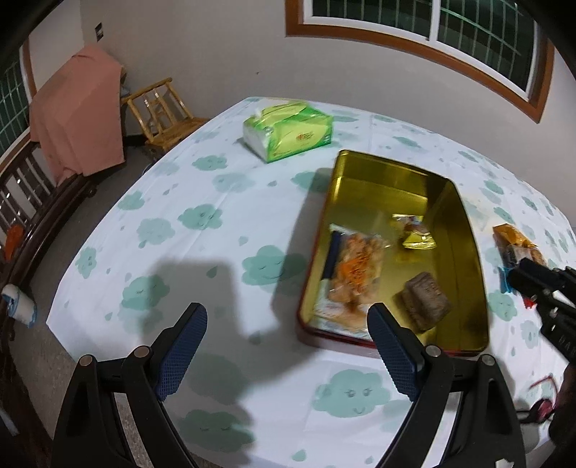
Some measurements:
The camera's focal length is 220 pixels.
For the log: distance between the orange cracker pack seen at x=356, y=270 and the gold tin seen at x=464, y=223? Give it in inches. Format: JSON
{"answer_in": 6.4}
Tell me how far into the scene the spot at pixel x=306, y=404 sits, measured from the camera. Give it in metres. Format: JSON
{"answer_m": 0.147}
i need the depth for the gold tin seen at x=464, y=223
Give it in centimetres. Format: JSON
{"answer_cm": 20.2}
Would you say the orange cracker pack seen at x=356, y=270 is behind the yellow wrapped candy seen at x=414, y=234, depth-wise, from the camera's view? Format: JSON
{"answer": false}
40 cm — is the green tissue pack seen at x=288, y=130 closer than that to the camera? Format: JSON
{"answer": true}
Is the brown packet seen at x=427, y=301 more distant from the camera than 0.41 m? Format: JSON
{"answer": false}
